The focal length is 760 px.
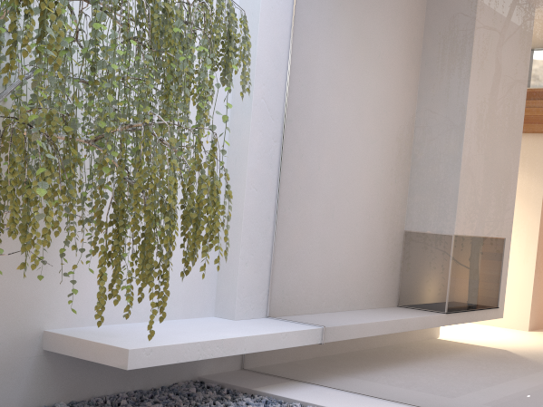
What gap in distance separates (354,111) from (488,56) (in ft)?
3.18

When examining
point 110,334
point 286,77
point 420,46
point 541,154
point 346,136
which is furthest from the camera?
point 286,77

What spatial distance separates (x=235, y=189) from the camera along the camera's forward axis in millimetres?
5166

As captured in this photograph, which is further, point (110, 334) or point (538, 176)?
point (110, 334)

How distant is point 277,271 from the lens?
5261mm

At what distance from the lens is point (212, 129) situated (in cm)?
333

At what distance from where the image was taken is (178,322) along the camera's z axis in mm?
4895

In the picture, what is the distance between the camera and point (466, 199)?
14.1 feet

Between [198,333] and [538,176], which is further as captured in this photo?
[198,333]

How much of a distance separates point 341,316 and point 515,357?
125cm

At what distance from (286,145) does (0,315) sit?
2015 mm

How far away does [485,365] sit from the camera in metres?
4.14

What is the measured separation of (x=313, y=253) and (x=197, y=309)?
812mm

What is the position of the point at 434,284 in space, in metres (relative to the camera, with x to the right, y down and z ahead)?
(0.95, 0.47, 4.41)

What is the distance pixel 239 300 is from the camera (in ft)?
16.8

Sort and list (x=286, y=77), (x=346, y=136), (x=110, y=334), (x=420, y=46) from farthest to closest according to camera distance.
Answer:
(x=286, y=77) → (x=346, y=136) → (x=420, y=46) → (x=110, y=334)

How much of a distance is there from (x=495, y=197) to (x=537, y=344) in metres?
0.87

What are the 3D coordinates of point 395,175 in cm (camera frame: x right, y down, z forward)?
(74, -18, 467)

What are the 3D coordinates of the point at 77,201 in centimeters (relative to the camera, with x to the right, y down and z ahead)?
(-66, 0, 294)

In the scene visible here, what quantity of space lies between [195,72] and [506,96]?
1716 millimetres

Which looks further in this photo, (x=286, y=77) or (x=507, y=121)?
(x=286, y=77)

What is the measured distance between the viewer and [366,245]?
4.77 m

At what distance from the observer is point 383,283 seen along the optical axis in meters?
4.67
